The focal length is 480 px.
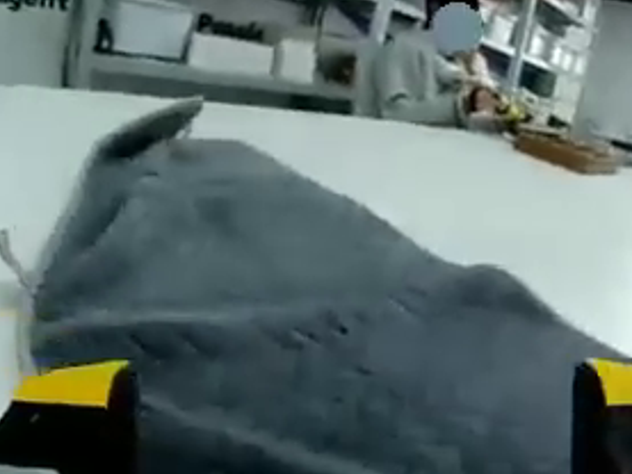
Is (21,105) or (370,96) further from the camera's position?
(370,96)

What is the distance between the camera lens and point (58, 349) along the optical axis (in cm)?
19.9

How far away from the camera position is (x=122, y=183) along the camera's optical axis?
0.368 metres

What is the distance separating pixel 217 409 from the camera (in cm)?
19.3

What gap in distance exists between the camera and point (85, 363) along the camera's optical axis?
19.9 cm

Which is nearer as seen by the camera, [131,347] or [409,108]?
[131,347]

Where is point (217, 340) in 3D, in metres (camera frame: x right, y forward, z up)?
(-0.049, 0.236, -0.053)

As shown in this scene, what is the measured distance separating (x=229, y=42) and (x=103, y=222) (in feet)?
7.013

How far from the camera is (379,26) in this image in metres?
2.379

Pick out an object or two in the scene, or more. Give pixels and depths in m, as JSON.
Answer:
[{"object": "grey towel", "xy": [343, 340], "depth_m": 0.258}]

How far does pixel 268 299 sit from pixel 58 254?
0.427 feet

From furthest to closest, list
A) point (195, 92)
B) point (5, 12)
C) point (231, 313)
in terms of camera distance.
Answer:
1. point (195, 92)
2. point (5, 12)
3. point (231, 313)

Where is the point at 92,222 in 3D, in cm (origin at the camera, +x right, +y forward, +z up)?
(-15.2, 30.5, 0.5)

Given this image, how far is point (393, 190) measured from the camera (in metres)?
0.609

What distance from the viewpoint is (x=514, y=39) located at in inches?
128.21

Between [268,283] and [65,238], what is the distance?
0.135 m

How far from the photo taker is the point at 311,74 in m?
2.593

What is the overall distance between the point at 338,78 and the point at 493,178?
2.384 m
